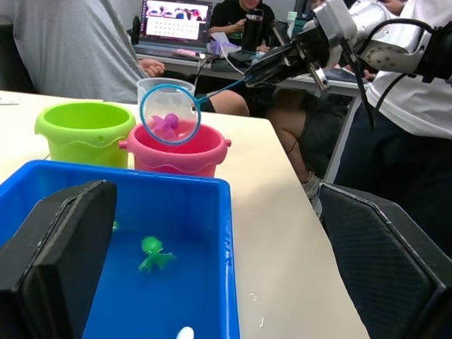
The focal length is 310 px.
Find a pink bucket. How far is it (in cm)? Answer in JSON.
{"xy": [197, 157], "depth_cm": 32.3}
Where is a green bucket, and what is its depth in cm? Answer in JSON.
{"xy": [83, 131], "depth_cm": 34.4}
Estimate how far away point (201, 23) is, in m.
1.53
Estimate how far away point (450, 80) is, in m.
0.35
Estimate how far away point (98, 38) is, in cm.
95.7
